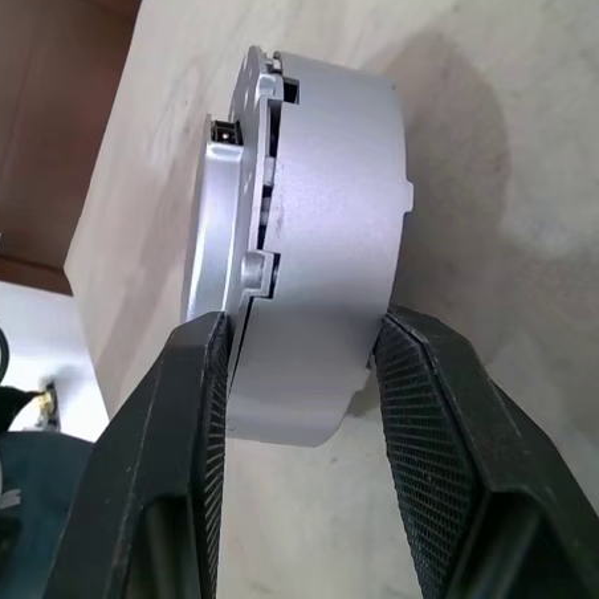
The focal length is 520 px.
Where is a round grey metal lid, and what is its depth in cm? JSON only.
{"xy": [305, 191], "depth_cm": 9.0}
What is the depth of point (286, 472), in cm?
15.7
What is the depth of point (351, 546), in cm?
12.7
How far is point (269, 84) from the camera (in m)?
0.10
